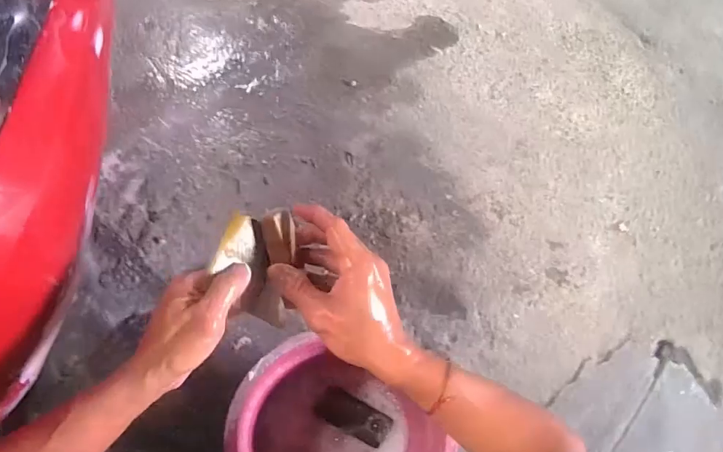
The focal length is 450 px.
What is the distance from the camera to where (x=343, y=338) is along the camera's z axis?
0.339 meters

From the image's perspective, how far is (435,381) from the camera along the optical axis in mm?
341

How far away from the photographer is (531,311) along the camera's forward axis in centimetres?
80.8

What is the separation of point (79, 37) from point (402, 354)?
0.444 metres

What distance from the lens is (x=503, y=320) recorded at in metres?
0.795

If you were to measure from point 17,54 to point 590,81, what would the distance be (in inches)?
49.31

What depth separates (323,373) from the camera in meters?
0.649

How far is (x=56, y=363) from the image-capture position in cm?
68.6

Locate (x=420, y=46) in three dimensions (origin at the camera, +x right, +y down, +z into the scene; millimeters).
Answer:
(165, -435, 1044)

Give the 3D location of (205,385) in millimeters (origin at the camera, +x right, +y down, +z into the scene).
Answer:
(-257, 279, 704)

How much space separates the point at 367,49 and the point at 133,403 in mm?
936

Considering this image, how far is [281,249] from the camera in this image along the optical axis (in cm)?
36.9

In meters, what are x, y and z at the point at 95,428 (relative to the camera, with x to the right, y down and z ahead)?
(-0.193, 0.160, 0.272)

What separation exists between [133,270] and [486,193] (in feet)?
2.337

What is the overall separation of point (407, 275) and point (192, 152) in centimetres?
50.0

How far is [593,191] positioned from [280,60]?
2.565 feet

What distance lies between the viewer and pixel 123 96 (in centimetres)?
93.3

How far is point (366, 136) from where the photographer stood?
0.919m
